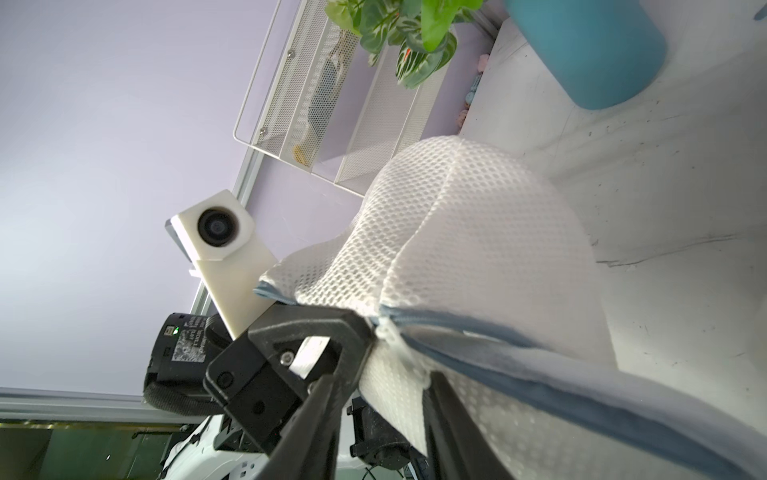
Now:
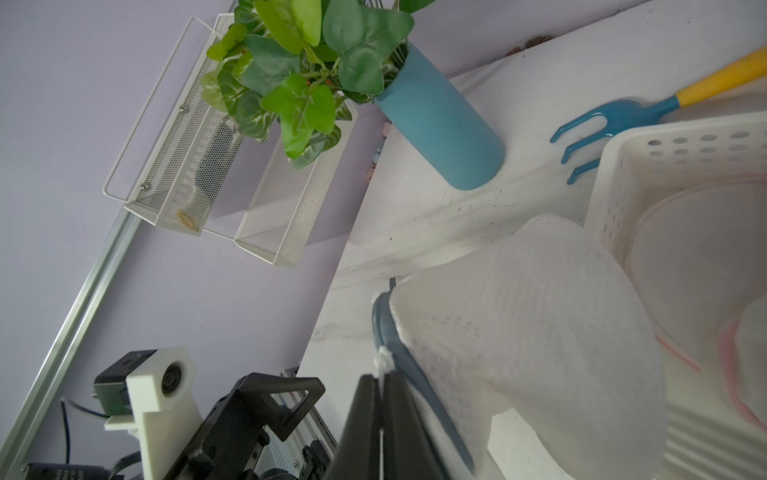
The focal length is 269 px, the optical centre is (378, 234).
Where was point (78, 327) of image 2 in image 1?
hidden
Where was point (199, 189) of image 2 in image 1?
[311, 126]
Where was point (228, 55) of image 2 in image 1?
out of view
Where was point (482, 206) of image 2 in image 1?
[625, 125]
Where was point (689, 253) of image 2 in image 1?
out of view
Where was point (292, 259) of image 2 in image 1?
hidden
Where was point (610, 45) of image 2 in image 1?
out of view
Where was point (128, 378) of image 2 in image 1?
moved
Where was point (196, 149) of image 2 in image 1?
[309, 84]
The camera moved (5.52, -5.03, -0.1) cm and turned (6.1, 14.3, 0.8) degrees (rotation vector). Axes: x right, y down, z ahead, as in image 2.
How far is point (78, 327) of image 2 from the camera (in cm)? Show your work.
Same point in image 1: hidden, so can't triangulate
Depth ≈ 43.2 cm
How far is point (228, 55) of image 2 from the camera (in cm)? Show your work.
Same point in image 1: out of view, so can't triangulate
Depth ≈ 26.0 cm
